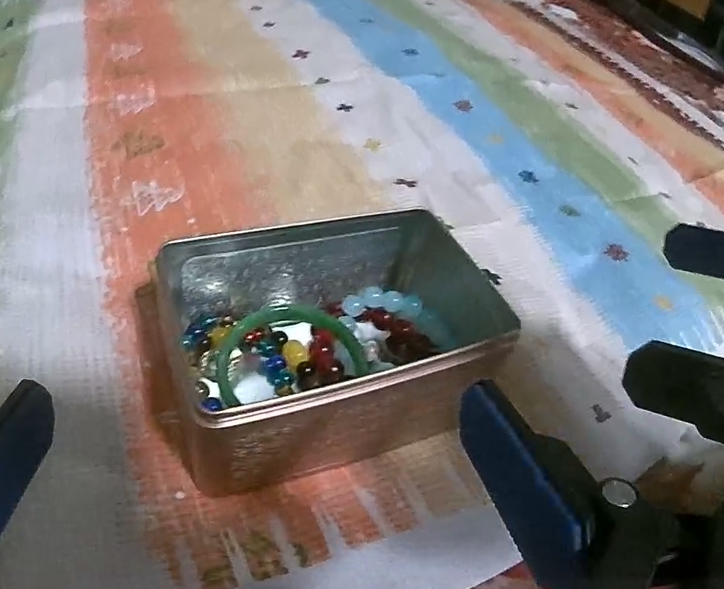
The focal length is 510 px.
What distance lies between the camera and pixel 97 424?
0.20 metres

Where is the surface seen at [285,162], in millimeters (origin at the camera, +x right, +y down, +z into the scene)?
(-57, -101, 371)

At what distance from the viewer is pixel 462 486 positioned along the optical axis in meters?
0.22

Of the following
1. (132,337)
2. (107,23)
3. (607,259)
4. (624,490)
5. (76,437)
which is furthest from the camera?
(107,23)

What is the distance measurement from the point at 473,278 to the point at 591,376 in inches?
4.47

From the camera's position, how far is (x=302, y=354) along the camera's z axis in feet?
0.85

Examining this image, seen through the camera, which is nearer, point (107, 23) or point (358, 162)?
point (358, 162)

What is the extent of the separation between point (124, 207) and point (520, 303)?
265mm

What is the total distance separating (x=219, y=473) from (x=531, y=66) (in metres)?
0.69

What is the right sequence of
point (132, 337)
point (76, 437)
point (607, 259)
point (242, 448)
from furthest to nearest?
1. point (607, 259)
2. point (132, 337)
3. point (76, 437)
4. point (242, 448)

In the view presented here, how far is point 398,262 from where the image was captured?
0.901ft

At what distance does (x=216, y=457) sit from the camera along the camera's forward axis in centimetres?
17.0

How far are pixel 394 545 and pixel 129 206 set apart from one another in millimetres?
258

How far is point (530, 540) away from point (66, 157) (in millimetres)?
376

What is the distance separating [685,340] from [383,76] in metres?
0.39

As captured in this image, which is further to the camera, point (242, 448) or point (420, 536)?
point (420, 536)

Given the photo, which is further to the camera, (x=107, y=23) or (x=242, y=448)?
(x=107, y=23)

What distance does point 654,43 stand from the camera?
0.96 meters

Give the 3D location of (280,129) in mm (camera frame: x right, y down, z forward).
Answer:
(-65, -138, 400)

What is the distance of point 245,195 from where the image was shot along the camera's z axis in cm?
33.6

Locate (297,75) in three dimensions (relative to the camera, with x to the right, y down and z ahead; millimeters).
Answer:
(-60, -222, 474)

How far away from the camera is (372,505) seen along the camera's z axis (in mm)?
209

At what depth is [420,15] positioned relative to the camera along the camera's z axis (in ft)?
2.26
